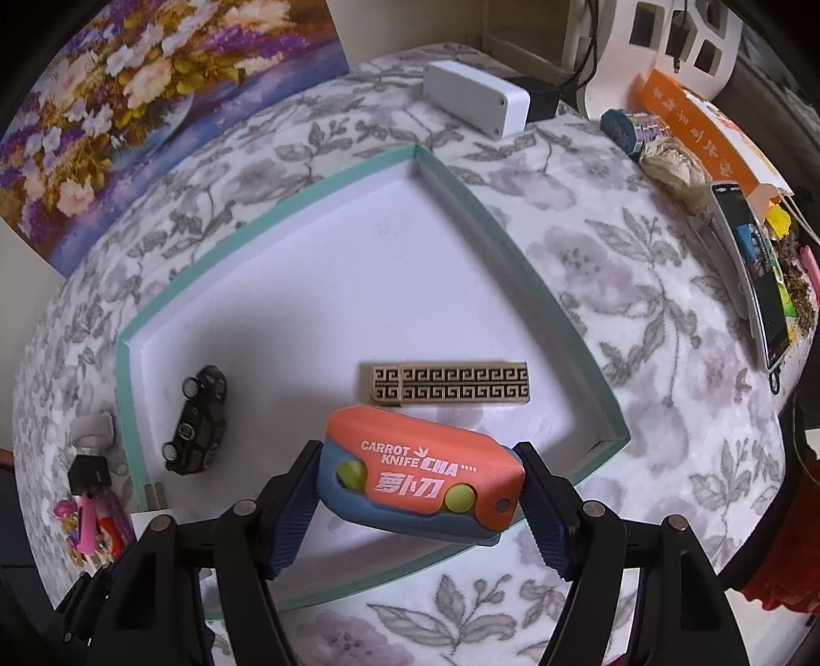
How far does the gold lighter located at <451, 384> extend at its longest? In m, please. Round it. 0.08 m.
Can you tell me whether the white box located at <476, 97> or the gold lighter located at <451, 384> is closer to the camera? The gold lighter.
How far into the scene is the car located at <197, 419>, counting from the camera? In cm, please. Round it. 15 cm.
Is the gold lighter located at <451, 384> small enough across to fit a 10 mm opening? No.
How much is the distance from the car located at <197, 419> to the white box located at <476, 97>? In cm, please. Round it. 32 cm.
